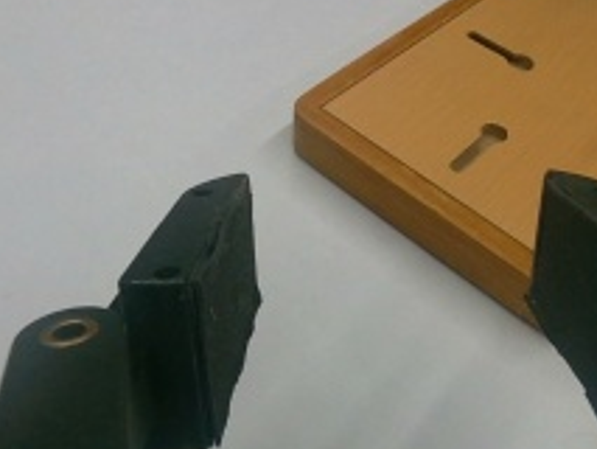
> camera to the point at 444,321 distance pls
7.3 inches
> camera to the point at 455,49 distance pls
9.4 inches
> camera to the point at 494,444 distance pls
6.4 inches
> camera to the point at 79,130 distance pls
9.1 inches
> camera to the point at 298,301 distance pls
7.4 inches
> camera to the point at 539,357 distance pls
7.0 inches
